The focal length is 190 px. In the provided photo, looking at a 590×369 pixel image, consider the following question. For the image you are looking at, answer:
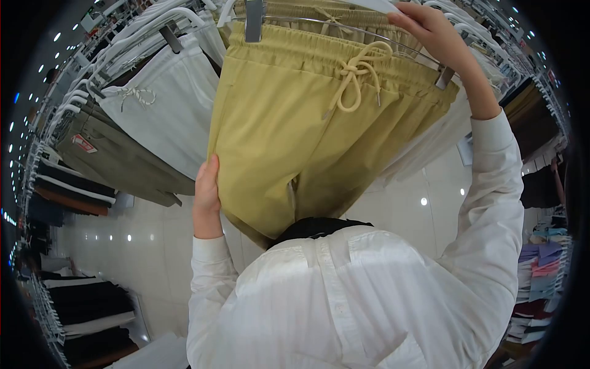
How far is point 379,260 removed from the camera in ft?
0.648

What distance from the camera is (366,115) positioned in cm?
25.9

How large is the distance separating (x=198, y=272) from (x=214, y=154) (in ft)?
0.763

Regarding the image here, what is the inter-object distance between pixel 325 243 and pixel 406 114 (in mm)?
241

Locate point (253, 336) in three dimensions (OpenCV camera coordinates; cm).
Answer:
(-4.3, 16.2, 16.2)

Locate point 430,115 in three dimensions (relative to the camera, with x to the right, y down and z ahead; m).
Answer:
(0.226, -0.125, 0.228)

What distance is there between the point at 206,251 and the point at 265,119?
0.260 m

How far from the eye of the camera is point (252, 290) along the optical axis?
8.63 inches

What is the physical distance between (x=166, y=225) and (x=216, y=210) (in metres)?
1.557

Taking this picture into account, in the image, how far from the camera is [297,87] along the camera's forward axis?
207 millimetres

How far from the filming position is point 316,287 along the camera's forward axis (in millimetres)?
196

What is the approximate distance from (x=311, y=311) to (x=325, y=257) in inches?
3.37

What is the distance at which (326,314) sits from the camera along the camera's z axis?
16.5 centimetres

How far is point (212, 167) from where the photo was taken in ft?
0.848

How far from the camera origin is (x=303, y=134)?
10.17 inches

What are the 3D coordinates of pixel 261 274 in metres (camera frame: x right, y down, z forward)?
(-0.040, 0.107, 0.227)

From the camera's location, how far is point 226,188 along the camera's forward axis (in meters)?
0.283

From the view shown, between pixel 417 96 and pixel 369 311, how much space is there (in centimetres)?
28.7
